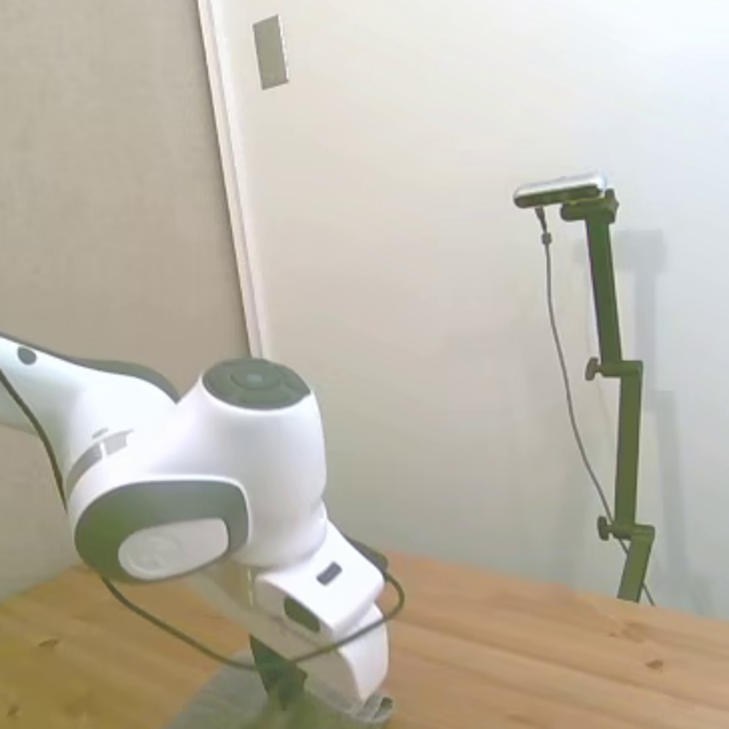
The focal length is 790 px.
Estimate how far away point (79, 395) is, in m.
0.562
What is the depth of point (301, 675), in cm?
68.8
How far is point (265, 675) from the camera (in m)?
0.700
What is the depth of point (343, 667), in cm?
59.2
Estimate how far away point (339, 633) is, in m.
0.565
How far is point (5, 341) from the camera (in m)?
0.530
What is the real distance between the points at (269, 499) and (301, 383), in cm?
8.0
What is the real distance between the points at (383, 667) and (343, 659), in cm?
4.5
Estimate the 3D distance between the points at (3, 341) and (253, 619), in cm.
29.5
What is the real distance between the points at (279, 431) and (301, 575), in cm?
12.3
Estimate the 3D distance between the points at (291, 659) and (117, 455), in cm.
25.7
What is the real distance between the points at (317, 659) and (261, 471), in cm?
18.6
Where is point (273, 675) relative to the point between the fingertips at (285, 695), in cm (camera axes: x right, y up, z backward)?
-1.0, 2.5, 2.1
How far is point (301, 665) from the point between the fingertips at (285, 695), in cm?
6.4
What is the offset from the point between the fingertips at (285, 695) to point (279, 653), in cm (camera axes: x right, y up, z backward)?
-0.3, 5.5, 5.5
